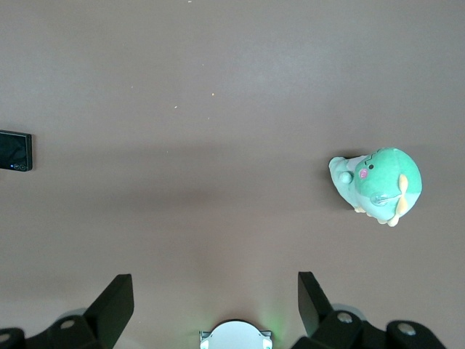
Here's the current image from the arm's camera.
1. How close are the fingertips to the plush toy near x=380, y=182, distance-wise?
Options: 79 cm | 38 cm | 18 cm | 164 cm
38 cm
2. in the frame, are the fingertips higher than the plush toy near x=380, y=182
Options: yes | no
no
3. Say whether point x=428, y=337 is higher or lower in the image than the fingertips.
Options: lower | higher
lower
